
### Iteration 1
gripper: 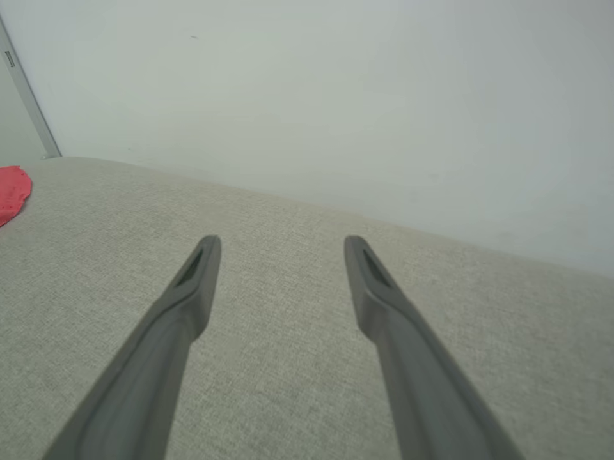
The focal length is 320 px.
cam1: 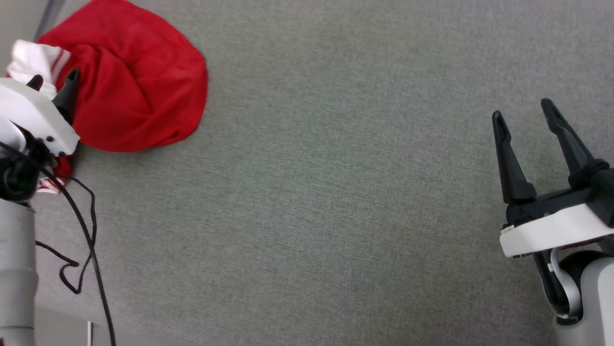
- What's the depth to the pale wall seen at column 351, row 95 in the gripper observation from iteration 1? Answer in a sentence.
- The distance between the camera and the pale wall seen at column 351, row 95 in the gripper observation from iteration 1 comes out to 17.1 in.
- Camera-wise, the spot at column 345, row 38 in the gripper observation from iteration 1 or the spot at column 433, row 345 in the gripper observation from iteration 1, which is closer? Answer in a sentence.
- Comparing the spot at column 345, row 38 in the gripper observation from iteration 1 with the spot at column 433, row 345 in the gripper observation from iteration 1, the nearer to the camera is the spot at column 433, row 345 in the gripper observation from iteration 1.

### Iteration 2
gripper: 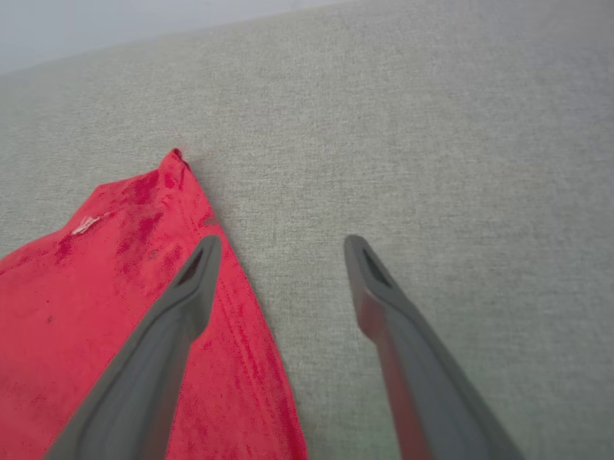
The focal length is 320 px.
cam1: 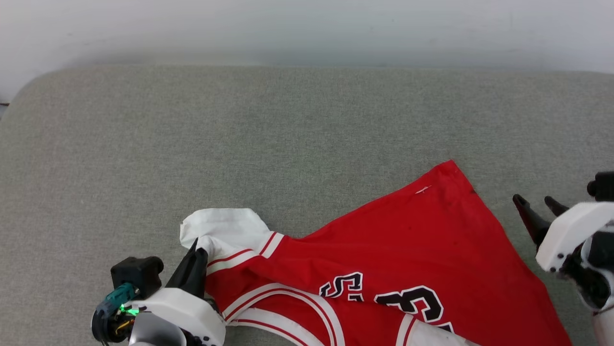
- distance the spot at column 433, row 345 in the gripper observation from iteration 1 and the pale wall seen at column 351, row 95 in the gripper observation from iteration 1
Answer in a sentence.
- The straight-line distance between the spot at column 433, row 345 in the gripper observation from iteration 1 and the pale wall seen at column 351, row 95 in the gripper observation from iteration 1 is 16.6 in.
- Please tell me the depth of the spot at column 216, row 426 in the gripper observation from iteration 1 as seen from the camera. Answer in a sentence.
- The camera is separated from the spot at column 216, row 426 in the gripper observation from iteration 1 by 5.9 in.
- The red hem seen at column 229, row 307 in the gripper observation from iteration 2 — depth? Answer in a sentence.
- As far as I can tell, the red hem seen at column 229, row 307 in the gripper observation from iteration 2 is 6.1 in from the camera.
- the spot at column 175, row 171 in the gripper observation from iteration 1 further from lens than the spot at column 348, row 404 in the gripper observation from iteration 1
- Yep
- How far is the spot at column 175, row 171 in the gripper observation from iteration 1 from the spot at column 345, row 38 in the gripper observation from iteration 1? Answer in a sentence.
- In the real scene, the spot at column 175, row 171 in the gripper observation from iteration 1 and the spot at column 345, row 38 in the gripper observation from iteration 1 are separated by 17.5 in, point to point.
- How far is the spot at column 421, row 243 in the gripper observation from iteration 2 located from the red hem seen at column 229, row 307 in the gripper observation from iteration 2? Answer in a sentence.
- The real-world distance between the spot at column 421, row 243 in the gripper observation from iteration 2 and the red hem seen at column 229, row 307 in the gripper observation from iteration 2 is approximately 4.0 in.
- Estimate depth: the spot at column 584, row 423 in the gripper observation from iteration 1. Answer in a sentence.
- In camera coordinates, the spot at column 584, row 423 in the gripper observation from iteration 1 has a depth of 6.2 in.
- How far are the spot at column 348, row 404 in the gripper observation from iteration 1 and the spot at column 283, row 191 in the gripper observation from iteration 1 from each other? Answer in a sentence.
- The distance of the spot at column 348, row 404 in the gripper observation from iteration 1 from the spot at column 283, row 191 in the gripper observation from iteration 1 is about 17.3 in.
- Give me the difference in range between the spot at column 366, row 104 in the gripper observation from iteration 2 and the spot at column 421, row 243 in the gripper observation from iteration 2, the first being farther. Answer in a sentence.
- Along the viewing axis, the spot at column 366, row 104 in the gripper observation from iteration 2 lies beyond the spot at column 421, row 243 in the gripper observation from iteration 2 by 1.8 in.
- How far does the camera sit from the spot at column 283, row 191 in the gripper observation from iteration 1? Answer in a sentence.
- The range from the camera to the spot at column 283, row 191 in the gripper observation from iteration 1 is 22.3 in.
